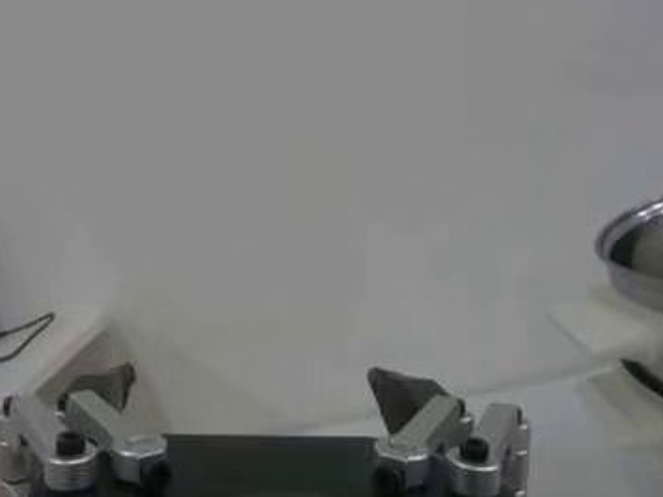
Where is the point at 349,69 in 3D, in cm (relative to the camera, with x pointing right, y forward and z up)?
(1.7, 67.4, 19.5)

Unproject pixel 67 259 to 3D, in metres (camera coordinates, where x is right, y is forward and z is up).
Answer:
(-0.333, 0.735, -0.015)

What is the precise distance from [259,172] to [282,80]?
0.346 feet

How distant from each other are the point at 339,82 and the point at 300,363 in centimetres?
33.2

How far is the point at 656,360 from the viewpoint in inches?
14.45

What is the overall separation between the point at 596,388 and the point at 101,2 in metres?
0.621

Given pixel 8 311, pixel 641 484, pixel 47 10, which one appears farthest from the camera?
pixel 8 311

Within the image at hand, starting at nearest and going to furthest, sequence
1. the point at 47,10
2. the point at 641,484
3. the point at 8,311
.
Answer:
the point at 641,484, the point at 47,10, the point at 8,311

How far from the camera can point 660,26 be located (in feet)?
2.140

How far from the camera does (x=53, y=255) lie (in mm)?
735

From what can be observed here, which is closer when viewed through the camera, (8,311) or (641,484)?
(641,484)

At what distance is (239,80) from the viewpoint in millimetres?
681

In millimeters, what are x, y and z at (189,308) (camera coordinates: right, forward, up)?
(-176, 740, -73)

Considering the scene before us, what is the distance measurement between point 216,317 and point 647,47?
0.540 m

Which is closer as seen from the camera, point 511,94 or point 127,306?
point 511,94

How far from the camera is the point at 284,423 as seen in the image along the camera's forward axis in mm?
766

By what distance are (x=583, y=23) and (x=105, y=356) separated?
0.663 meters

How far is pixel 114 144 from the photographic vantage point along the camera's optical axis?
70.2 centimetres

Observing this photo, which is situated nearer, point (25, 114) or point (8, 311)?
point (25, 114)

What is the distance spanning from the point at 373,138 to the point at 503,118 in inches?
5.35

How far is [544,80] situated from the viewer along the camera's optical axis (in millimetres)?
669

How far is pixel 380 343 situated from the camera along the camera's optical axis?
73.8 centimetres

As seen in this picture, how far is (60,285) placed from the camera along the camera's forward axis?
0.742 metres
